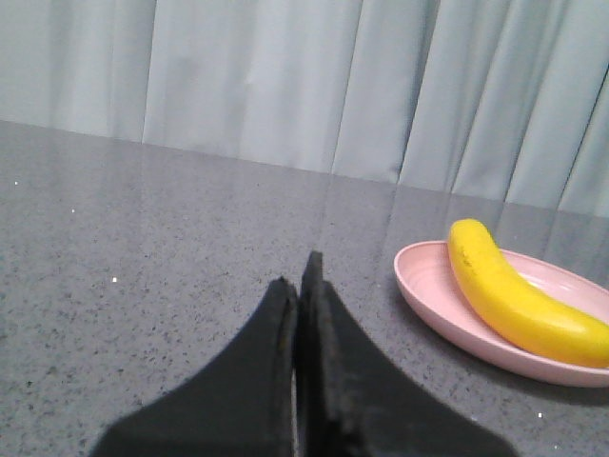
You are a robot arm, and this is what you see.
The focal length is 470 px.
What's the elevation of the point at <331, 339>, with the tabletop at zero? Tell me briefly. Measured up from the tabletop, the point at <331, 339> is at 0.127 metres.
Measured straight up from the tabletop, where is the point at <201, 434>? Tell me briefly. Relative to the tabletop, the height of the point at <201, 434> is 0.133 metres.
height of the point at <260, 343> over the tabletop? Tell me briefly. Measured up from the tabletop, the point at <260, 343> is at 0.126 metres.
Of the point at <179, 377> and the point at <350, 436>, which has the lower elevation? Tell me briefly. Of the point at <179, 377> and the point at <350, 436>, the point at <179, 377> is lower.
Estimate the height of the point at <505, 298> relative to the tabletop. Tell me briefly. The point at <505, 298> is 0.037 metres above the tabletop.
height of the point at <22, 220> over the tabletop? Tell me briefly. The point at <22, 220> is 0.000 metres above the tabletop.
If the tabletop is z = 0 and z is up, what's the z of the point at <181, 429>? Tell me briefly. Measured up from the tabletop, the point at <181, 429> is at 0.132 metres.
